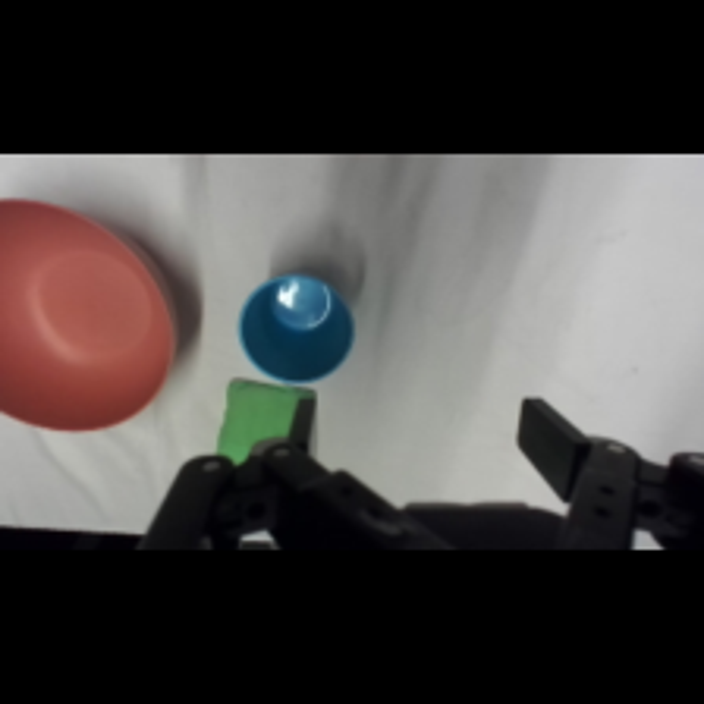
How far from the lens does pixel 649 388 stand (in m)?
0.39

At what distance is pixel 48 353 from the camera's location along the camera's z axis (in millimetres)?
324

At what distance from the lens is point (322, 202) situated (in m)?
0.31

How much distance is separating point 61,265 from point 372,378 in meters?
0.28

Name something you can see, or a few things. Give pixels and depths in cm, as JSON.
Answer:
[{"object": "cup", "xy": [297, 328], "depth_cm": 34.1}, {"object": "bowl", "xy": [80, 334], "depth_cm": 32.8}]

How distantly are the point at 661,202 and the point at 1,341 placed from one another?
55.9 centimetres

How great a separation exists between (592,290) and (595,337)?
4.8 centimetres

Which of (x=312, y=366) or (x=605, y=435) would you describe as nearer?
(x=312, y=366)

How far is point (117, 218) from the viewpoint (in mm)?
302

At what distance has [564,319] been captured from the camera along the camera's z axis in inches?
14.03

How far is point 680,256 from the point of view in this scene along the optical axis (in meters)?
0.34

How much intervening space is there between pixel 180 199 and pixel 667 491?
1.107 ft

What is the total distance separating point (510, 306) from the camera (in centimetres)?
34.8

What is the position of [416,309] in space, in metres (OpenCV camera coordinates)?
(0.057, -0.043, 0.344)

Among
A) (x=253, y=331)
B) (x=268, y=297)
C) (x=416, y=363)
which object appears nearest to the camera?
(x=253, y=331)

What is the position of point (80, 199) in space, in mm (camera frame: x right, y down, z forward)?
(-213, -123, 296)

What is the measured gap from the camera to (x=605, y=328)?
363 mm

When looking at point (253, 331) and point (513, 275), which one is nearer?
point (253, 331)
